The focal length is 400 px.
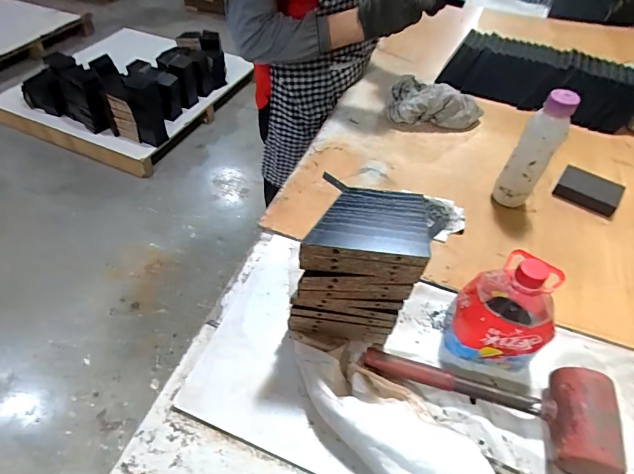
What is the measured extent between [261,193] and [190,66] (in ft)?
2.473

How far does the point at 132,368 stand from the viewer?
130.0 centimetres

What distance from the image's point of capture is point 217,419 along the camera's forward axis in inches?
18.17

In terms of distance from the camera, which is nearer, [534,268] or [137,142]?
[534,268]

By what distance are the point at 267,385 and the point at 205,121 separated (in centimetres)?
192.8

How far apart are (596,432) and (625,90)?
730 mm

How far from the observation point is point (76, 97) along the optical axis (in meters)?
1.844

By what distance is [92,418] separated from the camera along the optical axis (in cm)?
120.3

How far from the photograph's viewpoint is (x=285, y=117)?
963 mm

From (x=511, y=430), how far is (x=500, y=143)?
558mm

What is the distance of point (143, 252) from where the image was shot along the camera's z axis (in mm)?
1620

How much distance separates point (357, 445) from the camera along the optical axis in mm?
424

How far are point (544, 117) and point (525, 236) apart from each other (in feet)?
0.618

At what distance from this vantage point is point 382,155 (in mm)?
794

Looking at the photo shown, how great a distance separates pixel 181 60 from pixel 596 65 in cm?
171.1

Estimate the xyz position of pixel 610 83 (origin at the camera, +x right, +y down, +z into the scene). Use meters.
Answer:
(0.598, -0.315, 0.837)

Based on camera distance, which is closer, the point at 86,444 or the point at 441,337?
the point at 441,337

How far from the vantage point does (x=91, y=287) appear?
60.28 inches

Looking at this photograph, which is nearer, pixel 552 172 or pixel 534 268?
pixel 534 268

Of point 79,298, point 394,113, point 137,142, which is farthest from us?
point 137,142

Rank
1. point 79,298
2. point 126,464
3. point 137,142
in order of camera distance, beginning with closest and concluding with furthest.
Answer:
point 126,464, point 79,298, point 137,142

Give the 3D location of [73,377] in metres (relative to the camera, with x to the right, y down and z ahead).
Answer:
(-0.812, 0.467, 1.285)

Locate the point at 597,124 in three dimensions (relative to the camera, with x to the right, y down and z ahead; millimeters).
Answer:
(591, -238, 863)
